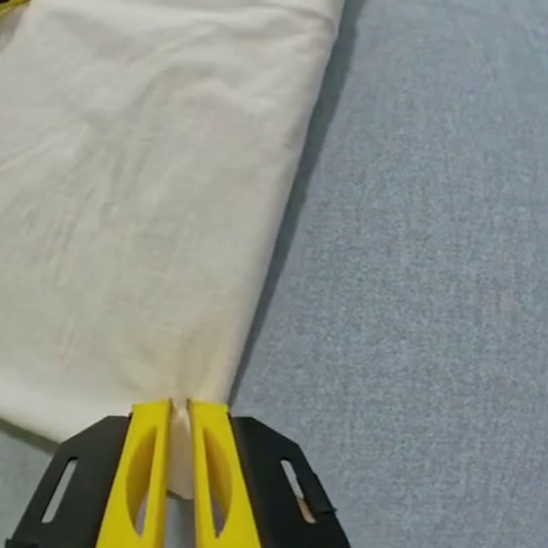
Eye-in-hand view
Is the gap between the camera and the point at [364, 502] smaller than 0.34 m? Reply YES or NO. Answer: YES
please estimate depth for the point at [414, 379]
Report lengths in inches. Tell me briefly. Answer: Seen from the camera, the point at [414, 379] lies at a depth of 8.5 in.
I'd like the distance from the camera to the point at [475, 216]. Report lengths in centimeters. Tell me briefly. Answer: The range from the camera to the point at [475, 216] is 23.0 cm.
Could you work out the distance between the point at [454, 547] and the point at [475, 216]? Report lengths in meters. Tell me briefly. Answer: Between the point at [454, 547] and the point at [475, 216], the distance is 0.209 m.
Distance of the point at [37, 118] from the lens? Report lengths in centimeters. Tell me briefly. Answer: In this image, the depth of the point at [37, 118] is roughly 27.3 cm.
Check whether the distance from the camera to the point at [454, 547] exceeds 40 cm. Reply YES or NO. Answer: NO
